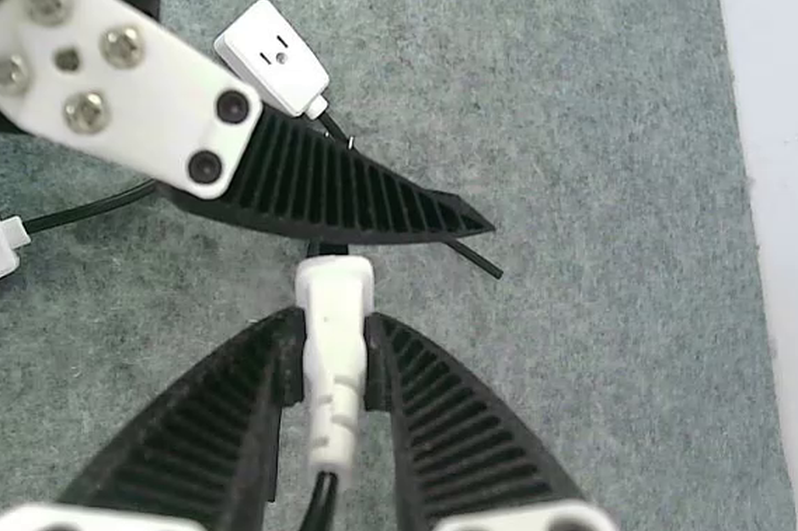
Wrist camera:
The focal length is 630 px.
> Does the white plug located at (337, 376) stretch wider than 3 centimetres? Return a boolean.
false
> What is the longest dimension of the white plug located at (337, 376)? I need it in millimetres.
I'd put the white plug located at (337, 376) at 43 millimetres.
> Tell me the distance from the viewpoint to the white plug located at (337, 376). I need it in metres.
Estimated at 0.118 metres.
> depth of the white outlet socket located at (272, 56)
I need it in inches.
11.4 inches.
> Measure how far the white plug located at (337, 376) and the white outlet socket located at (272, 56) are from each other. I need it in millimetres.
It's about 205 millimetres.
